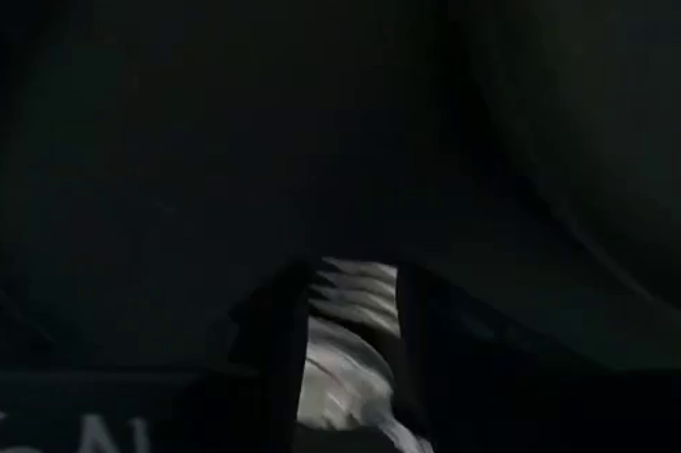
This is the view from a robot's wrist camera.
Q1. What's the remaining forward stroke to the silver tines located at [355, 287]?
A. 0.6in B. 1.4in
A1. B. 1.4in

